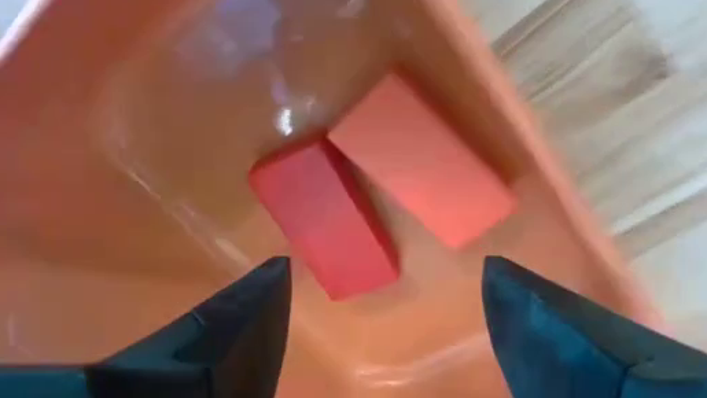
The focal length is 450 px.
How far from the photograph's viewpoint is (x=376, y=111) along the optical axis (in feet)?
0.44

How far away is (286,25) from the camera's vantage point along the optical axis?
0.465 ft

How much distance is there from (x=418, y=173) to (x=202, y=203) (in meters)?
0.09

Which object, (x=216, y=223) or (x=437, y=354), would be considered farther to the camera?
(x=437, y=354)

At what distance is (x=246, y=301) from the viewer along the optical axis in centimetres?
7.8

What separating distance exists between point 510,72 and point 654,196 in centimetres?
7.2

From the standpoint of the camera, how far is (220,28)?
14.4cm

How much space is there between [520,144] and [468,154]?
0.03 metres

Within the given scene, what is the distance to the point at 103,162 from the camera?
0.17 m

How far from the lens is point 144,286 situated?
0.551 feet

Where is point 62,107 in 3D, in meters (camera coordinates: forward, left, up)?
(0.147, 0.098, 0.031)

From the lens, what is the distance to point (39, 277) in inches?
5.42

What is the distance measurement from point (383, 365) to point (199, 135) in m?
0.14

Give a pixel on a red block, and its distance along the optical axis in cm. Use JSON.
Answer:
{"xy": [324, 220], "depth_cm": 15.7}

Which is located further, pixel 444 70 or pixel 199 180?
pixel 199 180

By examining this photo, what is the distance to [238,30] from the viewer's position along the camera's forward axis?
0.14 meters

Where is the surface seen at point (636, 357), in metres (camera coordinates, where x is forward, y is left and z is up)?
(0.062, -0.039, -0.022)

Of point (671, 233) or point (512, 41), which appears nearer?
point (512, 41)
